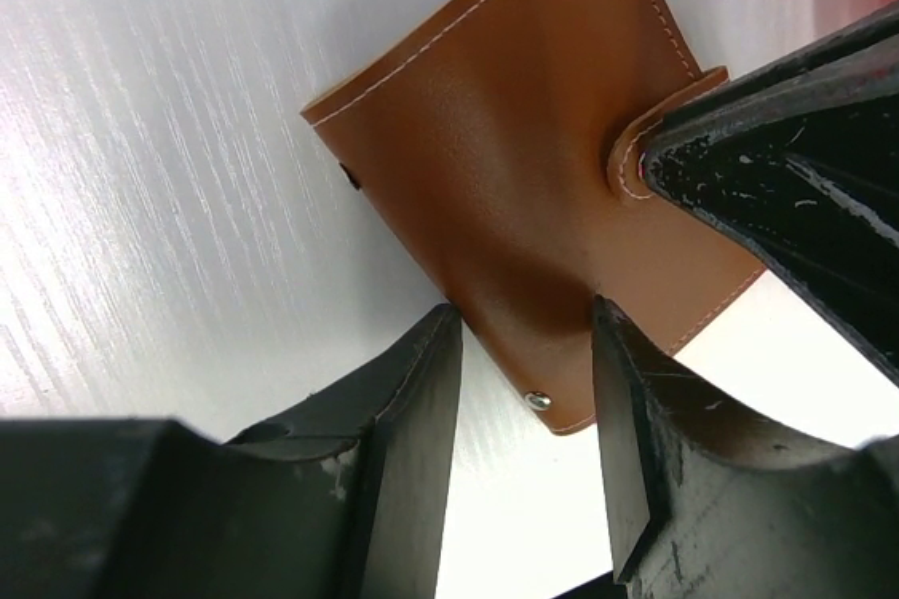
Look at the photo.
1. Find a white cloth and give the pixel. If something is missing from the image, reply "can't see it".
can't see it
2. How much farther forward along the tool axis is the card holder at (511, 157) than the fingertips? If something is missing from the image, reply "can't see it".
approximately 0.017 metres
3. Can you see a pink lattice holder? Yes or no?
no
